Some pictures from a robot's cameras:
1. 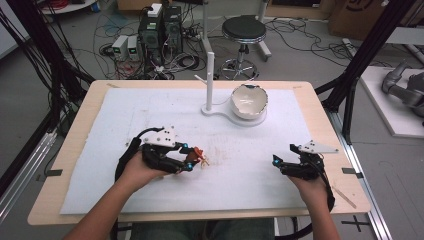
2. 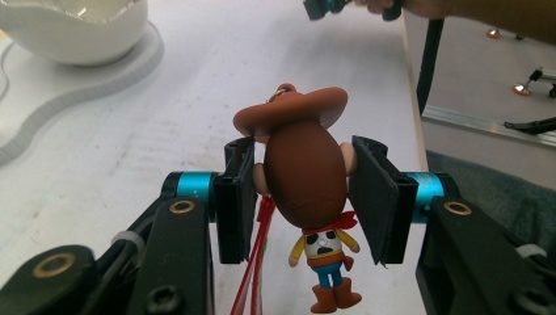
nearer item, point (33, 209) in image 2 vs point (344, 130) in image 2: point (33, 209) in image 2
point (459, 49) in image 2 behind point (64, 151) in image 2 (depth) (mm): 1259
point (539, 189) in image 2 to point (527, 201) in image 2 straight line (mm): 27
